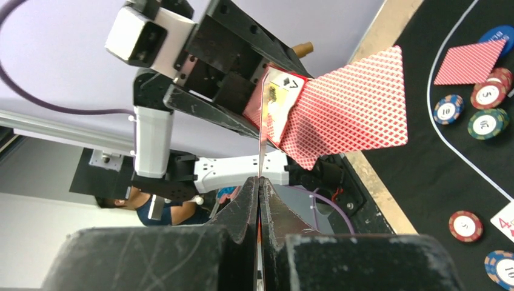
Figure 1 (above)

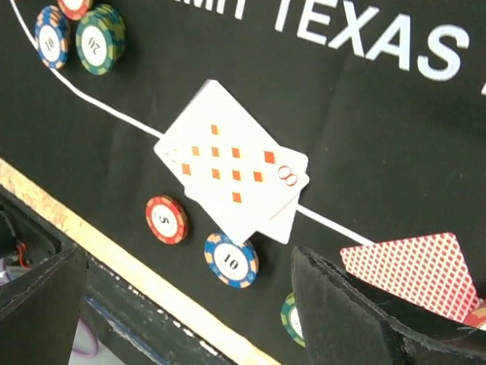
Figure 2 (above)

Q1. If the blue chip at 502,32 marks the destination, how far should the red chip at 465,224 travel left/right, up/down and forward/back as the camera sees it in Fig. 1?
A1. 6.4 cm to the right; 26.5 cm up; 1.7 cm forward

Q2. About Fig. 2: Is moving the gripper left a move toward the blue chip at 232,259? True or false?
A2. false

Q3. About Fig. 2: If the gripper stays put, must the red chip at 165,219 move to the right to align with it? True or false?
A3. true

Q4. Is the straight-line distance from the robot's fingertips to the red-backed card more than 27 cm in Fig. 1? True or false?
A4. true

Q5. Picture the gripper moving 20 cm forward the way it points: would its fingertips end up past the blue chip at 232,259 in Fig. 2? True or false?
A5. true

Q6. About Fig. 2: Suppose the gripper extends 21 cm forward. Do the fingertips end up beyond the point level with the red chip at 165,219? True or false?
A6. true

